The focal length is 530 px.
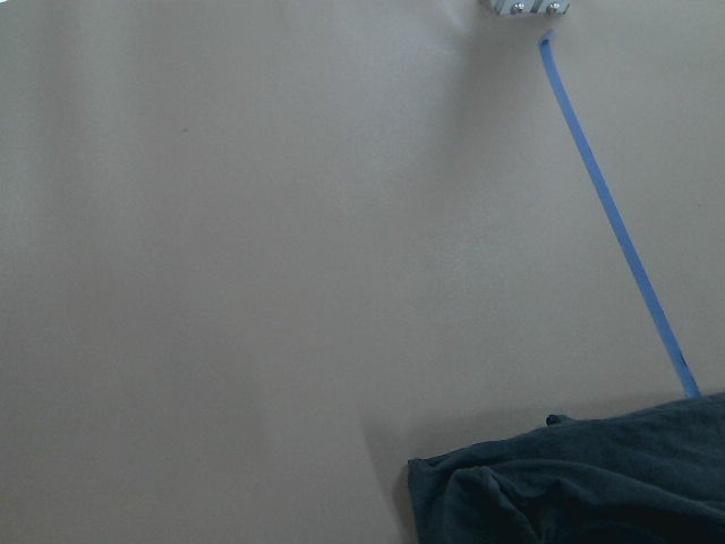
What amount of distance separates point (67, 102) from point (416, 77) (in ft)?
0.773

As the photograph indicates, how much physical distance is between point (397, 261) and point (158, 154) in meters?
0.164

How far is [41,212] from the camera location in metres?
0.303

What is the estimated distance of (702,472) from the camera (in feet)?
0.973

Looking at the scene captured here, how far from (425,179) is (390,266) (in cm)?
7.1

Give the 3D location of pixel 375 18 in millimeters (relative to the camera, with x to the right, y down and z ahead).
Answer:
(10, -197, 404)

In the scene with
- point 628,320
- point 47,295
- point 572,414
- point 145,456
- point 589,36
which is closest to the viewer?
point 145,456

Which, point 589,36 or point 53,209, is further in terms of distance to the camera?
point 589,36

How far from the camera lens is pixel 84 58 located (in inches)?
13.70

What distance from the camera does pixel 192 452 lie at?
26.7 centimetres

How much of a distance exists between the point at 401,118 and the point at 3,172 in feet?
0.826

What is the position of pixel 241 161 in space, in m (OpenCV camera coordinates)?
(-0.078, -0.073, 0.337)

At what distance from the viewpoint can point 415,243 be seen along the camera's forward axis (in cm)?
33.4

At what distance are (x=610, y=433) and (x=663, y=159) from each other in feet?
0.724

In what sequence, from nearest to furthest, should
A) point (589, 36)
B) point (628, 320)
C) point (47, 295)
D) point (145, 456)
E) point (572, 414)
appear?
point (145, 456) < point (47, 295) < point (572, 414) < point (628, 320) < point (589, 36)

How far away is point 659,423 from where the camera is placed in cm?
30.3

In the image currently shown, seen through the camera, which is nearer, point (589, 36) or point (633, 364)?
point (633, 364)

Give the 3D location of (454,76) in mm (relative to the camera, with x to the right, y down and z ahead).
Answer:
(69, -148, 394)

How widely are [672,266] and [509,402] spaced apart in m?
0.160

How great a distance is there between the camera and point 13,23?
35.0cm

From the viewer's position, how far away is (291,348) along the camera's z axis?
0.296 m

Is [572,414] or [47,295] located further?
[572,414]

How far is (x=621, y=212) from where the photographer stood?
37.0 cm
